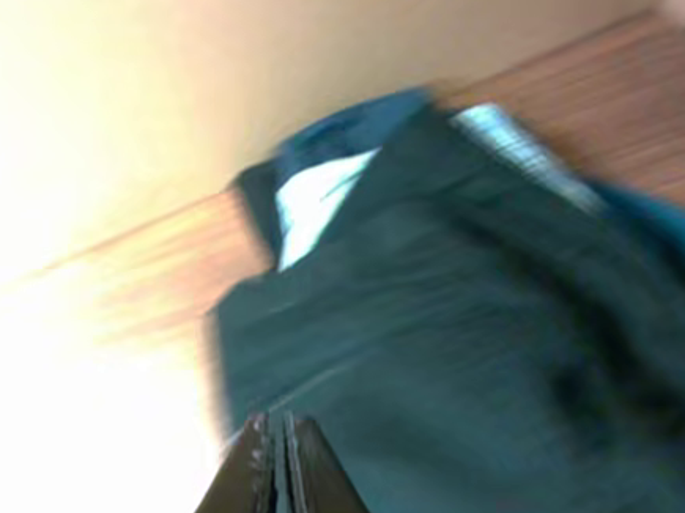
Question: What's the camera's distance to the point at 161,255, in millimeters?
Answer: 455 millimeters

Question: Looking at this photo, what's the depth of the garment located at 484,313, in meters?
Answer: 0.283 meters

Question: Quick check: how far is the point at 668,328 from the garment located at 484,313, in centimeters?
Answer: 8.7 centimeters

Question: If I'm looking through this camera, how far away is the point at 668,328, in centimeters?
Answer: 27.0 centimeters

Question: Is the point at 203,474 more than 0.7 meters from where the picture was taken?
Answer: no

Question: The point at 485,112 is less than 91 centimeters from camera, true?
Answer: yes

